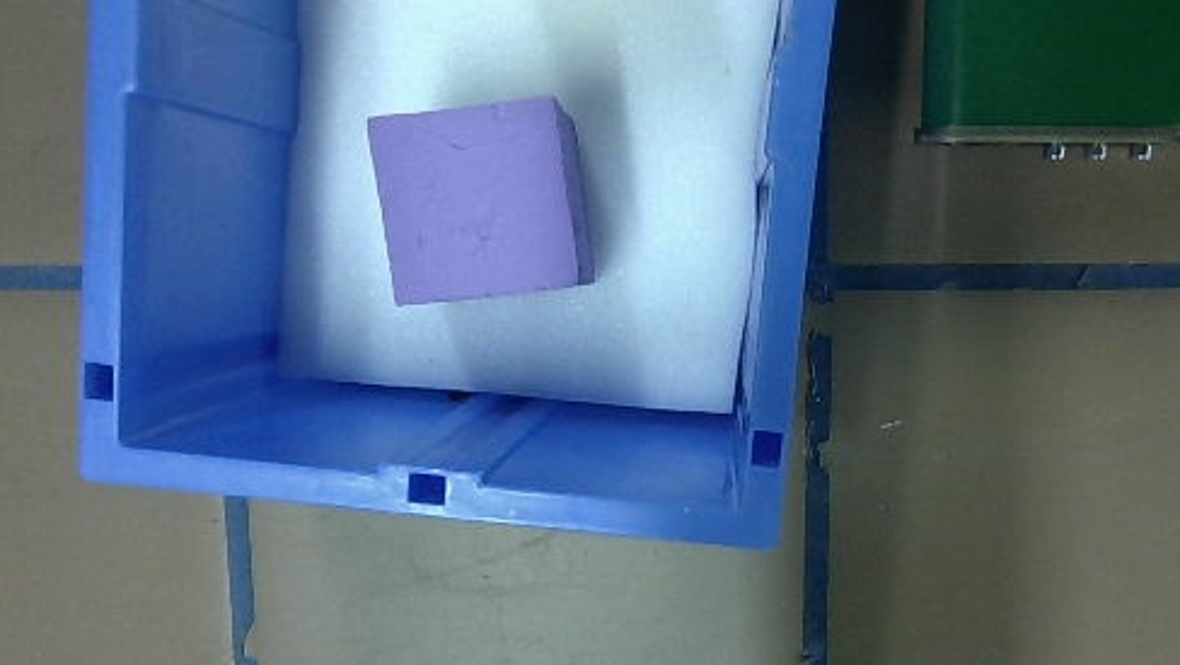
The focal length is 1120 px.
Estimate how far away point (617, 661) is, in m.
0.47
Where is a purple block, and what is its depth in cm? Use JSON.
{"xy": [479, 197], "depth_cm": 35.1}
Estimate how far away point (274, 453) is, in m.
0.33
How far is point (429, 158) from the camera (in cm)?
34.9
